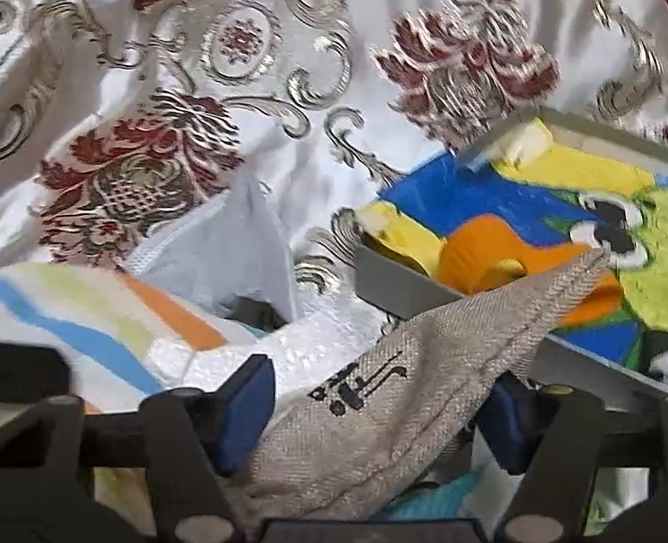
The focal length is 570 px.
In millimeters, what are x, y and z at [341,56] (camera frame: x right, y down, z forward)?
(5, -176, 440)

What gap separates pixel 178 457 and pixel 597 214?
0.349 metres

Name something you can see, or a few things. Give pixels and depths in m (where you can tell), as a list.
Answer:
- rumpled white satin bedspread [182, 30]: 0.436 m
- striped towel [83, 311]
- grey tray [440, 292]
- beige woven cloth [440, 357]

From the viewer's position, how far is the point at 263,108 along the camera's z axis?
40.9cm

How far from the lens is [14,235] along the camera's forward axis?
27.7 cm

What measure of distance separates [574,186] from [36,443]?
384mm

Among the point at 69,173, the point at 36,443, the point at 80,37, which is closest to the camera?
the point at 36,443

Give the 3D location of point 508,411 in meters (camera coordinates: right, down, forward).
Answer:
(0.033, 0.027, 0.102)

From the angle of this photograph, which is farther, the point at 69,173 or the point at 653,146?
the point at 653,146

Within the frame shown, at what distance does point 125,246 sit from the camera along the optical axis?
0.931 ft

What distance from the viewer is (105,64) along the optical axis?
0.394 m

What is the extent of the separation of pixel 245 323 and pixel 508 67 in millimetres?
342

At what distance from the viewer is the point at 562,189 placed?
0.378 meters

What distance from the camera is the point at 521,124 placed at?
16.18 inches

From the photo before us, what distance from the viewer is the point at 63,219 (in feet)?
0.940

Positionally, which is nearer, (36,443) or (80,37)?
(36,443)

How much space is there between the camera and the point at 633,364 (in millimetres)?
246

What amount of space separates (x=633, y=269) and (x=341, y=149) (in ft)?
0.709
